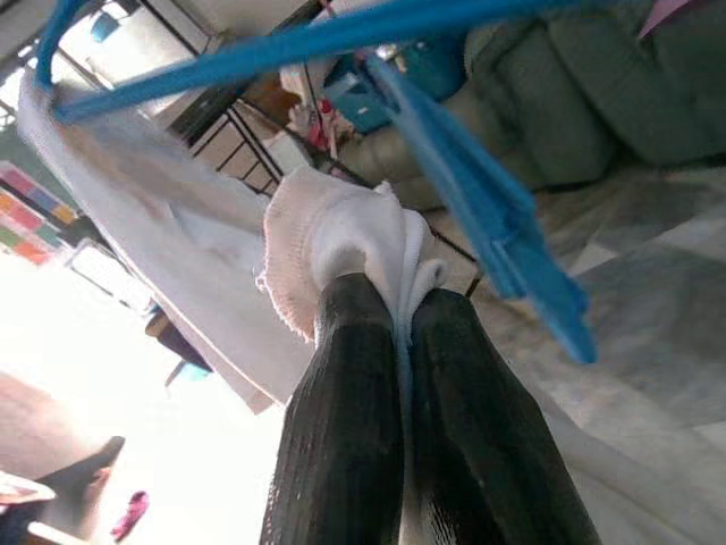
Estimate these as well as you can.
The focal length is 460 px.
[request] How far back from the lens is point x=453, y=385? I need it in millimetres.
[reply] The camera is 62 mm from point x=453, y=385.
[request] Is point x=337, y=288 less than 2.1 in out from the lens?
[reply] No
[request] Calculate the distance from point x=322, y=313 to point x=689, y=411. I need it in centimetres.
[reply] They're about 93.8 cm apart.
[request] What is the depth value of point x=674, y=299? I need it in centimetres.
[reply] Its depth is about 88.2 cm.
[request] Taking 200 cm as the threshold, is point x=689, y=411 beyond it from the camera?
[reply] No
